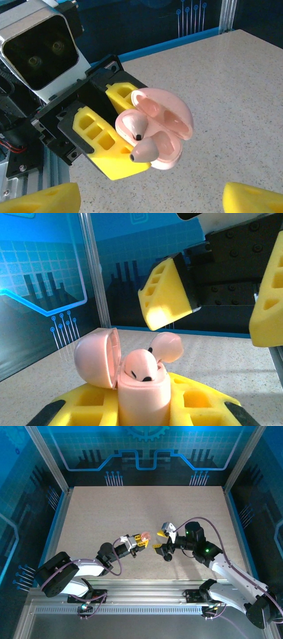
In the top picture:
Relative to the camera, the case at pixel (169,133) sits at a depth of 5 in.
